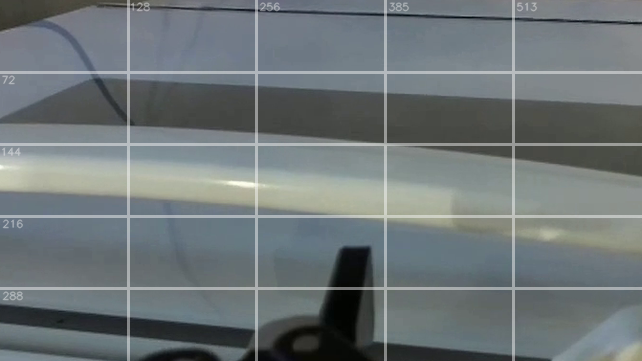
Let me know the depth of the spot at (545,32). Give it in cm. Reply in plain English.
Somewhere near 62.0cm.
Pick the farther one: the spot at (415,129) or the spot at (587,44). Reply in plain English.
That's the spot at (587,44).
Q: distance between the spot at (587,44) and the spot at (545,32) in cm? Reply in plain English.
Around 6.0cm, point to point.
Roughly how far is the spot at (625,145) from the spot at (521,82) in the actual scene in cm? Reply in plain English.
Straight line: 12.7cm.
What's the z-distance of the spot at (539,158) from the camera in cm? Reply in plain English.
34.2cm or so.
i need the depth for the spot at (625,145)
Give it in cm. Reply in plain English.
Estimated at 35.6cm.
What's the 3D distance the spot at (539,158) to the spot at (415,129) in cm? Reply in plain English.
About 7.7cm.
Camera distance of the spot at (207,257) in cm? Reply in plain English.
Somewhere near 27.3cm.
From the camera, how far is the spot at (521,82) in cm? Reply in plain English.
It's about 47.0cm away.
